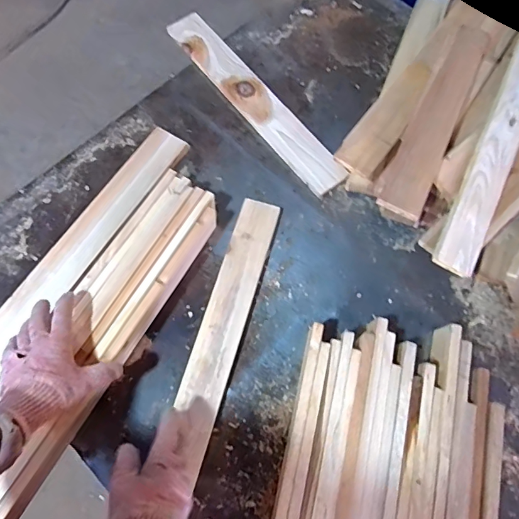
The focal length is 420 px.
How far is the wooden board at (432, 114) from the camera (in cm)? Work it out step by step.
Edges: (468, 27), (391, 218)
True size: about 31.2 cm
Apparent size = sqrt((468 - 391)^2 + (218 - 27)^2) = 206 px
Depth = focal length * true size / apparent size = 420 * 31.2 / 206 = 63.6 cm
